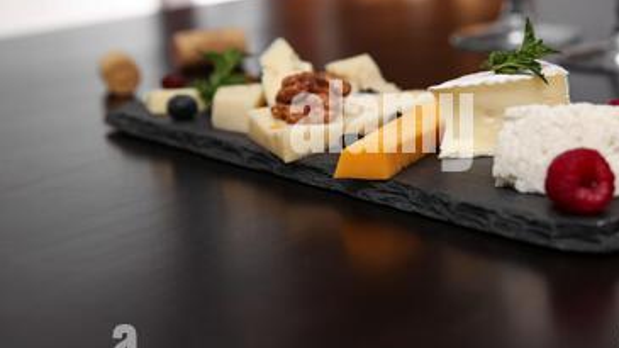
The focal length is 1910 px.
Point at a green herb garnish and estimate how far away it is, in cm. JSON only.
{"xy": [521, 56], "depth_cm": 69.8}
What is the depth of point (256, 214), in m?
0.68
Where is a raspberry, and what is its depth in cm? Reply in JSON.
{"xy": [580, 182], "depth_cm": 62.5}
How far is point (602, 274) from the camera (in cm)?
60.8
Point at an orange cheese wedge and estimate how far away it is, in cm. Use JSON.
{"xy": [392, 146], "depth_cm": 69.0}
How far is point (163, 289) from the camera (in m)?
0.61
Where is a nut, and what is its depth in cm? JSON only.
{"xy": [309, 97], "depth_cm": 74.0}
